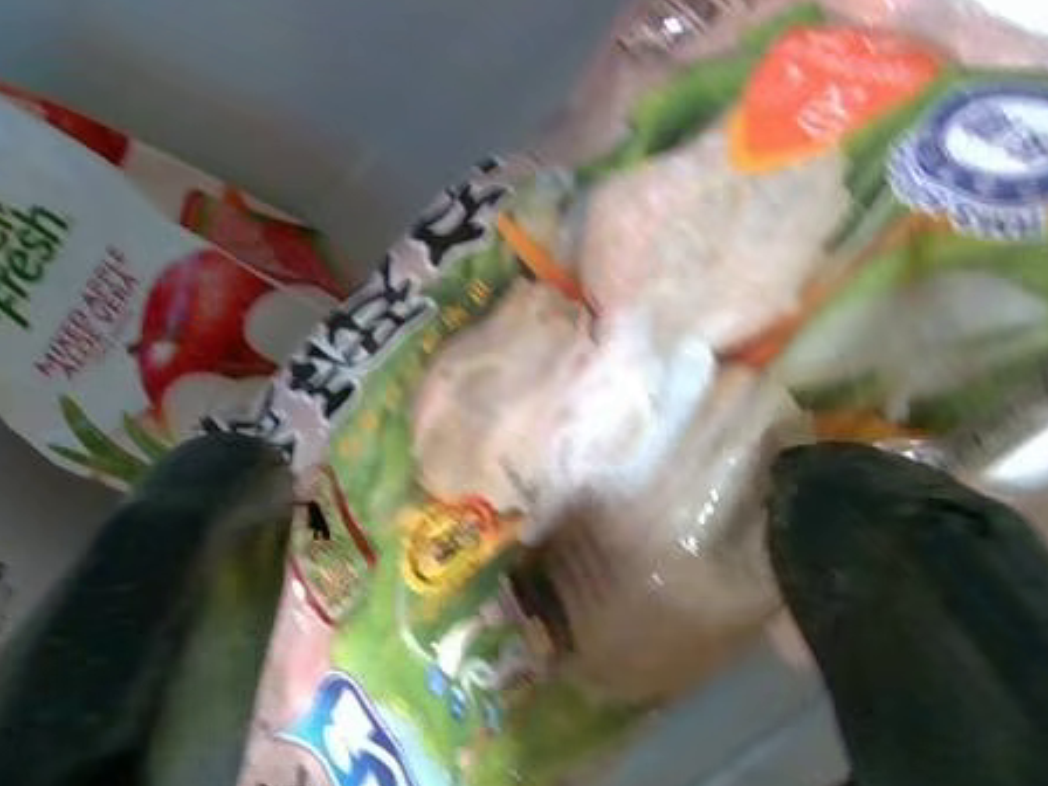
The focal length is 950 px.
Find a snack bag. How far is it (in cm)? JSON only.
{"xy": [99, 286], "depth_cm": 22.9}
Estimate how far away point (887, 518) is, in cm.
8.1
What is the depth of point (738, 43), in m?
0.151
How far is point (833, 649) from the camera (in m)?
0.088
